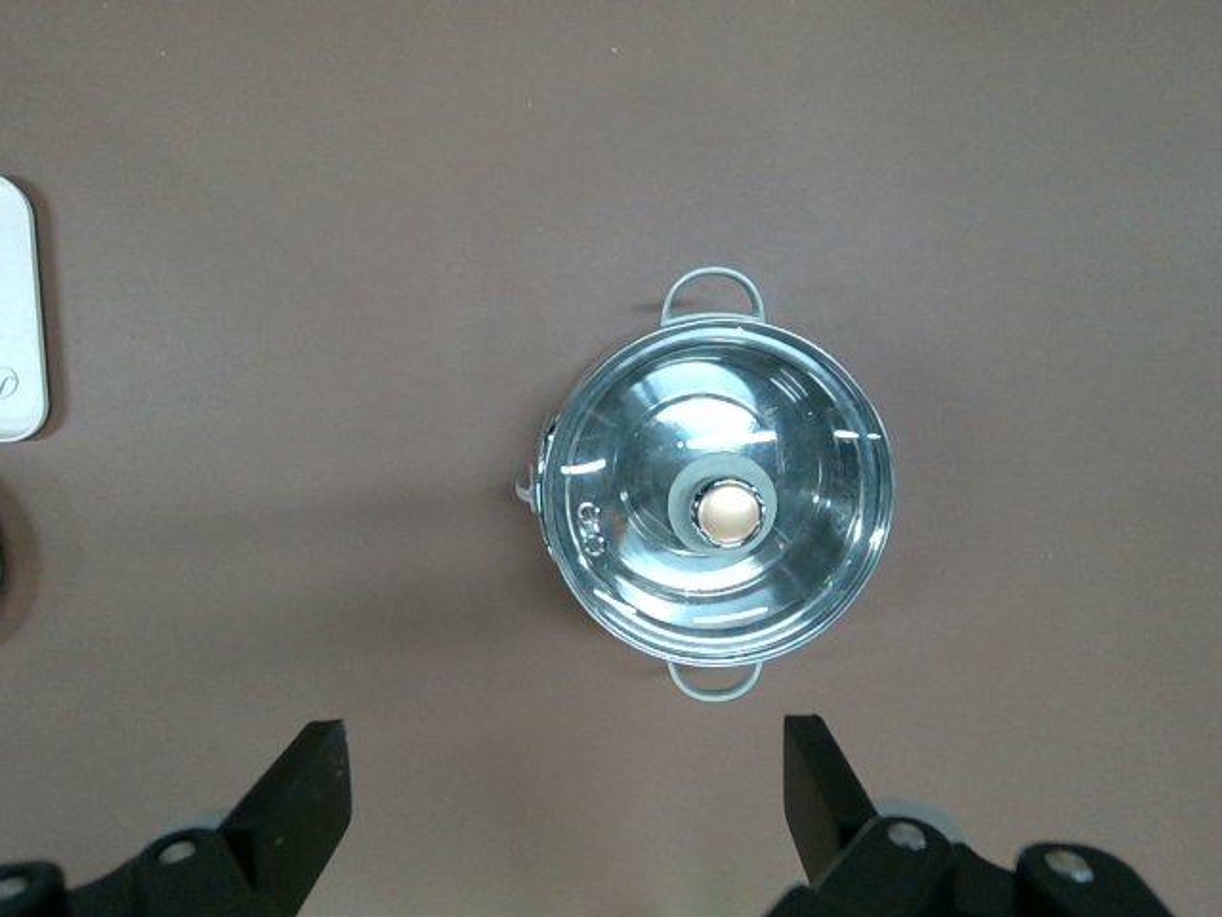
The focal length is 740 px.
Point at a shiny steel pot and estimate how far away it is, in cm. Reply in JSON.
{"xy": [707, 491], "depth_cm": 45.9}
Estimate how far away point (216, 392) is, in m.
0.630
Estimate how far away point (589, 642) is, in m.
0.654
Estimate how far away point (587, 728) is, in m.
0.663
